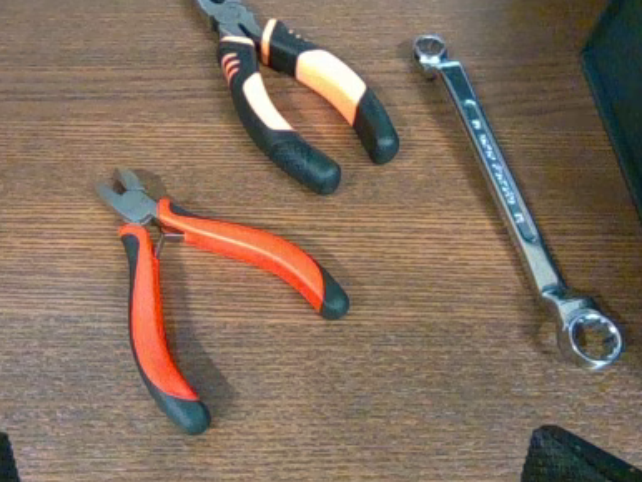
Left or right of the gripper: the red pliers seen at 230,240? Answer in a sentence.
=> In this image, the red pliers seen at 230,240 sit on the gripper's left.
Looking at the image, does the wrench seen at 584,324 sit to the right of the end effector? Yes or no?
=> yes
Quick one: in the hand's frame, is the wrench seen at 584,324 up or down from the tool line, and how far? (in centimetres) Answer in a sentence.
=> The gripper's vertical error to the wrench seen at 584,324, expressed in its own frame, is 3.0cm down.
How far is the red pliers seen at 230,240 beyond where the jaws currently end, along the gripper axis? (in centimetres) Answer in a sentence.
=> Depth-wise, along the approach, the red pliers seen at 230,240 lie in front of the fingers by 11.4cm.
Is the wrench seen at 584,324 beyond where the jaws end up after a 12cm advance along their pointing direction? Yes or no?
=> no
